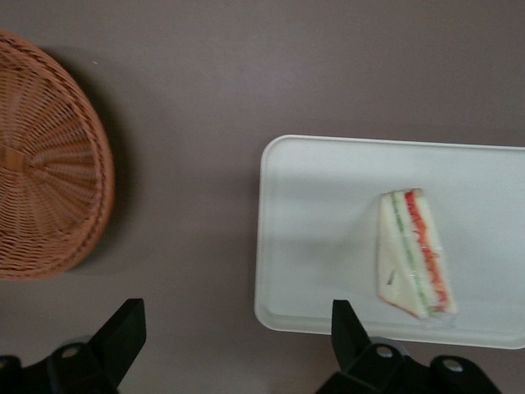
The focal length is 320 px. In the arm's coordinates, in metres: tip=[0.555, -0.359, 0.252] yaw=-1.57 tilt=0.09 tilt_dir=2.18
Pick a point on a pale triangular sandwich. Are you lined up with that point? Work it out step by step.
Pale triangular sandwich: pixel (413, 272)
Spot straight below the gripper: (269, 199)
Offset right in the image ≈ 0.159 m
Offset up in the image ≈ -0.065 m
Image right, in the arm's axes = (cos(yaw), sin(yaw)) = (cos(-1.57), sin(-1.57)) = (0.001, -1.000)
Image up, in the arm's axes = (-sin(yaw), cos(yaw)) = (1.000, 0.001)
Move = offset right * image right + offset up * image up = 0.159 * (0.001, -1.000) + (-0.065) * (1.000, 0.001) = (-0.065, -0.159) m
Goal = tip + move = (0.555, -0.359) + (-0.065, -0.159) = (0.490, -0.518) m
Distance to move = sqrt((-0.065)^2 + (-0.159)^2) = 0.172 m
Lined up (within 0.02 m)? 0.172 >= 0.02, so no
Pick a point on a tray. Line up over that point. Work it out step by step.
Tray: pixel (323, 184)
Spot straight below the gripper: (269, 199)
Offset right in the image ≈ 0.068 m
Offset up in the image ≈ 0.020 m
Image right, in the arm's axes = (cos(yaw), sin(yaw)) = (cos(-1.57), sin(-1.57)) = (0.001, -1.000)
Image up, in the arm's axes = (-sin(yaw), cos(yaw)) = (1.000, 0.001)
Move = offset right * image right + offset up * image up = 0.068 * (0.001, -1.000) + 0.020 * (1.000, 0.001) = (0.020, -0.068) m
Goal = tip + move = (0.555, -0.359) + (0.020, -0.068) = (0.575, -0.427) m
Distance to move = sqrt(0.020^2 + (-0.068)^2) = 0.071 m
Lined up to begin with (within 0.02 m)? 0.071 >= 0.02, so no
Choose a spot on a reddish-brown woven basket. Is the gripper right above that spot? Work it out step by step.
Reddish-brown woven basket: pixel (55, 155)
Spot straight below the gripper: (269, 199)
Offset right in the image ≈ -0.267 m
Offset up in the image ≈ 0.059 m
Image right, in the arm's axes = (cos(yaw), sin(yaw)) = (cos(-1.57), sin(-1.57)) = (0.001, -1.000)
Image up, in the arm's axes = (-sin(yaw), cos(yaw)) = (1.000, 0.001)
Move = offset right * image right + offset up * image up = -0.267 * (0.001, -1.000) + 0.059 * (1.000, 0.001) = (0.059, 0.267) m
Goal = tip + move = (0.555, -0.359) + (0.059, 0.267) = (0.614, -0.092) m
Distance to move = sqrt(0.059^2 + 0.267^2) = 0.273 m
Lined up (within 0.02 m)? 0.273 >= 0.02, so no
